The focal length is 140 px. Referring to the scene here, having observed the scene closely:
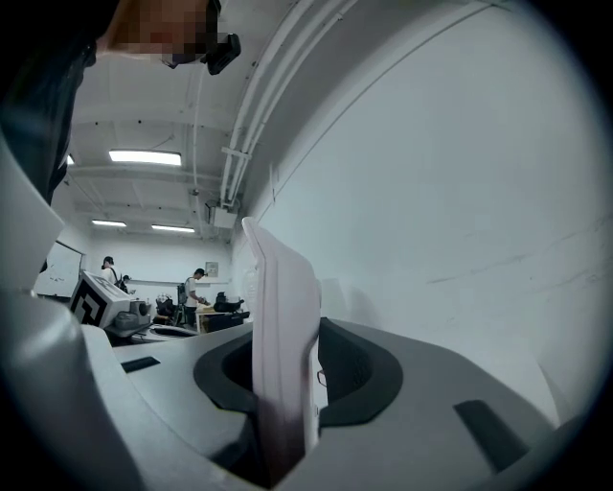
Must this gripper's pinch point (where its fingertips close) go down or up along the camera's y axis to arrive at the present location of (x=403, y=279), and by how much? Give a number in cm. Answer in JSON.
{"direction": "down", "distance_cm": 7.3}

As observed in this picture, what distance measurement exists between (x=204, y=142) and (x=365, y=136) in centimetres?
286.0

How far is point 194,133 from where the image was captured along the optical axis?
1.310m

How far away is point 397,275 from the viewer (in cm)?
47.4

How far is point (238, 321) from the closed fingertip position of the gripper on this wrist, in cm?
156.3

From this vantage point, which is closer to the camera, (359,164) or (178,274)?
(359,164)

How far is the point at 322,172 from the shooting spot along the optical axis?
3.030 ft

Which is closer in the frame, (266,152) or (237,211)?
(266,152)

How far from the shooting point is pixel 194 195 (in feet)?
7.285

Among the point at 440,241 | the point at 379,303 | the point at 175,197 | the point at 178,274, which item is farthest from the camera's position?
the point at 178,274

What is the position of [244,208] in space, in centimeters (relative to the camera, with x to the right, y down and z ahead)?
(-142.8, -84.7, 320.6)

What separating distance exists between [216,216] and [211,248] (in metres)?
2.167

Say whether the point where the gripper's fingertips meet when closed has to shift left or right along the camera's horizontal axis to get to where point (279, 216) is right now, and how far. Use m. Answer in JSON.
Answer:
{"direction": "left", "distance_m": 0.267}

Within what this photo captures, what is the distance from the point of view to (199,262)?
13.832 ft

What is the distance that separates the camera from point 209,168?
8.295 feet

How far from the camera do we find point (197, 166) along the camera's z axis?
7.836 ft

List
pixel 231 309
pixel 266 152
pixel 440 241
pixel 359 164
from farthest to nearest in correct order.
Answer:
1. pixel 266 152
2. pixel 231 309
3. pixel 359 164
4. pixel 440 241

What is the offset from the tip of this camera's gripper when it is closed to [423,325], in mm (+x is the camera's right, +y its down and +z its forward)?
(403, 218, 258)

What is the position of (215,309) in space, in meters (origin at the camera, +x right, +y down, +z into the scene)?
(-0.880, 0.639, 1.222)

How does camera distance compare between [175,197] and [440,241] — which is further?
[175,197]

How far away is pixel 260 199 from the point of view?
7.245ft

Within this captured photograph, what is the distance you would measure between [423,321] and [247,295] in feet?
4.421

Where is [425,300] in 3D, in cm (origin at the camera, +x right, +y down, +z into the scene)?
(39.7, 18.5, 37.7)

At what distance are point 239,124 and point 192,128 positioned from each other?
1.482m

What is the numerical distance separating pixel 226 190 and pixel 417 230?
9.470 feet

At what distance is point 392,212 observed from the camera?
51.5 cm

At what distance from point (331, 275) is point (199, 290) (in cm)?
508.5
